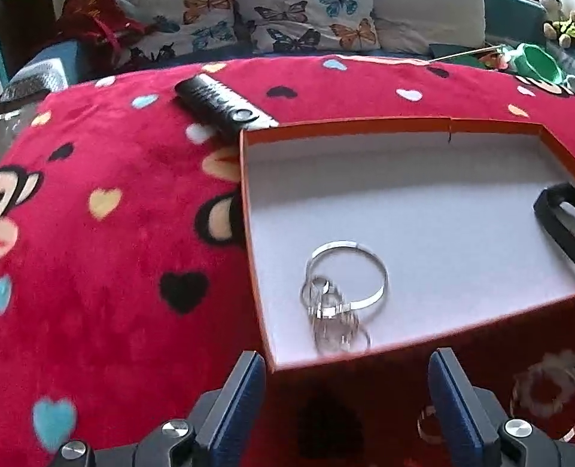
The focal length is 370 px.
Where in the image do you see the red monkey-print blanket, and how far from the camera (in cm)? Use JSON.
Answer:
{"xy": [77, 324], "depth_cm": 19.8}

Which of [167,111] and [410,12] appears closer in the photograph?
[167,111]

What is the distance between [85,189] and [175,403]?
20.3cm

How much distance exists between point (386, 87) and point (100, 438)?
0.425 metres

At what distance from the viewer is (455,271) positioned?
0.710 feet

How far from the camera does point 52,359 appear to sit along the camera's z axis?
0.180 m

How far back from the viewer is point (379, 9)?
1.420 m

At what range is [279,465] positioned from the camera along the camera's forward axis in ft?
0.479

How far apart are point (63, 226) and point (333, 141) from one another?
0.228 metres

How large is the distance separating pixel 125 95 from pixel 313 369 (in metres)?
0.393

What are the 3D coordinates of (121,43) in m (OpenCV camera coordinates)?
(-0.688, -0.756, 1.224)

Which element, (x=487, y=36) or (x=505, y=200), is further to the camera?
(x=487, y=36)

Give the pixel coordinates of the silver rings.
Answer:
(340, 297)

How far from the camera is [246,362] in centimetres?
10.8

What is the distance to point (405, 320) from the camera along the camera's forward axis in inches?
7.69

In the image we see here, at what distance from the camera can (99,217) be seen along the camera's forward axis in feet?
0.846

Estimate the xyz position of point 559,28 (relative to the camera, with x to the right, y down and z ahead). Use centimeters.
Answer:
(142.5, -119.9, 138.9)

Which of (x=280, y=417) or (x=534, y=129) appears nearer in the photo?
(x=280, y=417)

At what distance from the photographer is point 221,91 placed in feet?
1.164
